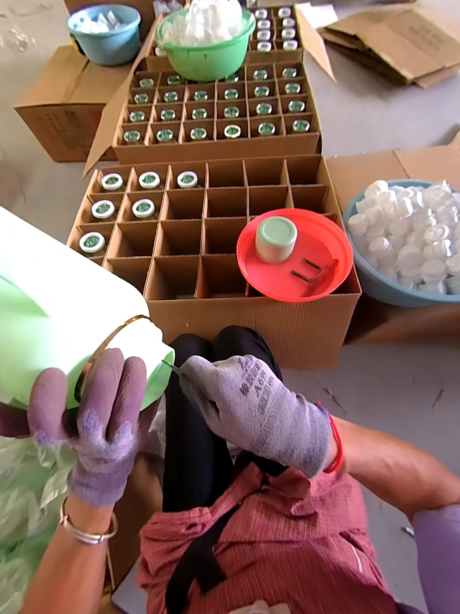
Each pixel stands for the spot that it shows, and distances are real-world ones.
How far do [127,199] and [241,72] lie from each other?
78.9 cm

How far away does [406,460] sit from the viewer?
0.771 ft

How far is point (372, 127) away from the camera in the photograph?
1.567m

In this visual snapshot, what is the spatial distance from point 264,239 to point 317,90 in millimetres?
1949

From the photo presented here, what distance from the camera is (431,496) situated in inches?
8.91

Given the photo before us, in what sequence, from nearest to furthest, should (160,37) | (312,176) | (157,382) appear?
(157,382) < (312,176) < (160,37)

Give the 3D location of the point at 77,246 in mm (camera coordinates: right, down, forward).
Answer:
(-392, -156, 585)

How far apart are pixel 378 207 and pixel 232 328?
1.622ft

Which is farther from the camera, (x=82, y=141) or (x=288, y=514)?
(x=82, y=141)

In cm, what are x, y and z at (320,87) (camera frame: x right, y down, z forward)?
(65.2, -158.8, 164.3)

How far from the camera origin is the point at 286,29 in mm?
1094

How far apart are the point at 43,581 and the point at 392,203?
33.17 inches

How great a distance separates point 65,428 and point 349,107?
96.18 inches

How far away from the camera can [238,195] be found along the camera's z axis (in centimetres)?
65.2

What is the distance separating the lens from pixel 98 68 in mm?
1264

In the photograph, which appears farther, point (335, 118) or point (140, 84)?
point (335, 118)

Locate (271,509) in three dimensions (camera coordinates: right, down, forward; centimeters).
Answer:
(6.8, 33.1, 37.2)

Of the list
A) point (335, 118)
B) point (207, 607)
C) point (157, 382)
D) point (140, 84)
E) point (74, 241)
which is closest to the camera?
point (157, 382)

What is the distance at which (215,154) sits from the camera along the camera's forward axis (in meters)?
0.768

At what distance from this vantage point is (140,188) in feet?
2.285

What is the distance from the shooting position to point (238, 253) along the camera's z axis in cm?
48.8

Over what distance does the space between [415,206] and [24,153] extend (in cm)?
216.9

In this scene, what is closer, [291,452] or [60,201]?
[291,452]
